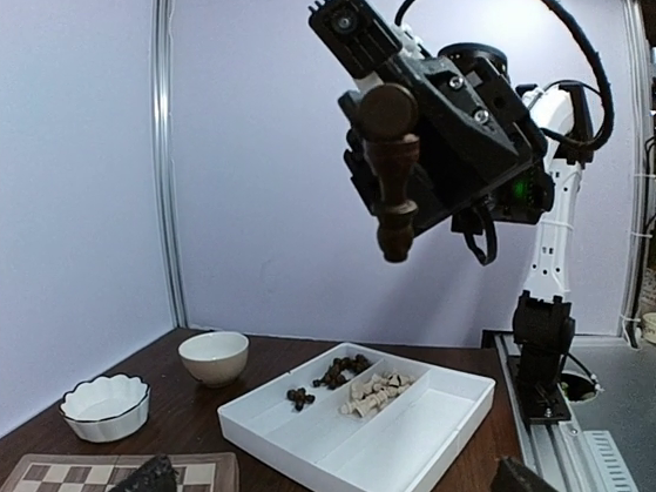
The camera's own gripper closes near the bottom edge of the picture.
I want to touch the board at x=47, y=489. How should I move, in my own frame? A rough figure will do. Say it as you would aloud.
Thirty-one centimetres left, then twenty-five centimetres down, then thirteen centimetres forward.

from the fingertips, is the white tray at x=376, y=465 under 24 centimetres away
No.

